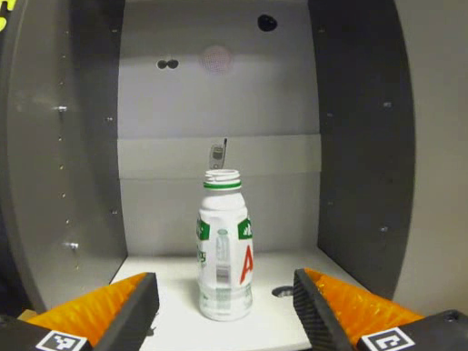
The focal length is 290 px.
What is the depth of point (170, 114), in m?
0.507
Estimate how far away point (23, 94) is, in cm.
20.2
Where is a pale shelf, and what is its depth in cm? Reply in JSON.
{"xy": [226, 334], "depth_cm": 25.7}
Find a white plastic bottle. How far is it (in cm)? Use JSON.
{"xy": [224, 245], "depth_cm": 28.1}
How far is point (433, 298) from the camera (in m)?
0.177
